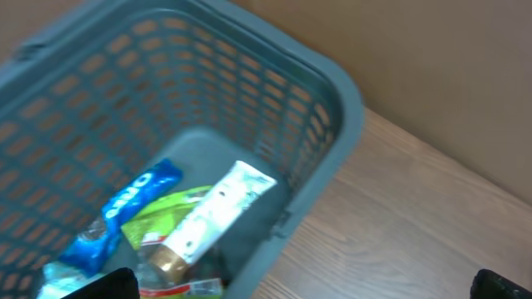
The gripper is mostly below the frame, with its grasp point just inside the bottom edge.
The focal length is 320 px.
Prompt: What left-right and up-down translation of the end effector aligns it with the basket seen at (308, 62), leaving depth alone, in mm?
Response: Right by 9 millimeters, up by 35 millimeters

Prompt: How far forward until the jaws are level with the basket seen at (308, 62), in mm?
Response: Approximately 264 millimeters

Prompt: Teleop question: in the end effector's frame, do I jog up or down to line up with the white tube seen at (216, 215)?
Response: Down

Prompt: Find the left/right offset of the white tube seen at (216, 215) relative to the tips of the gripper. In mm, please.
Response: Left by 117 millimeters

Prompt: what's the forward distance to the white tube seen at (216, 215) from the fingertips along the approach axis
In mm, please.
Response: Approximately 304 millimeters

